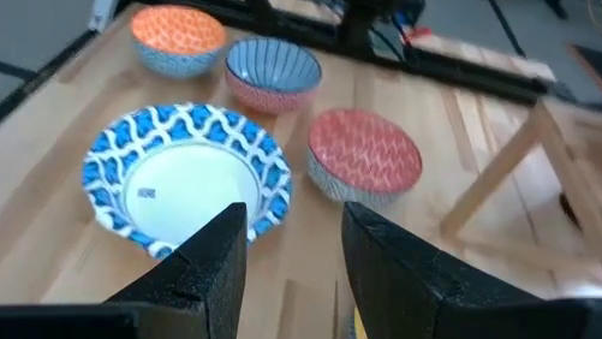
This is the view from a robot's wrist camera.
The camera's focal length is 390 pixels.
Answer this for the image: point <496, 132> closer to the camera than point <492, 251>? Reply YES or NO.
NO.
What's the camera depth reading for point <417, 313> (centimeters)? Digits only.
7.1
In this picture, how far from the camera is point <261, 309> (centimeters)? Digits only.
31.5
Please report the distance between the lens and point <584, 12>. Measure in centimeters. Digits only.
405.5
Where along the depth axis is point <543, 18>, counting from the camera (centimeters)? Digits only.
366.6
From the camera, how far is point <580, 49> (centimeters)? Digits only.
328.6
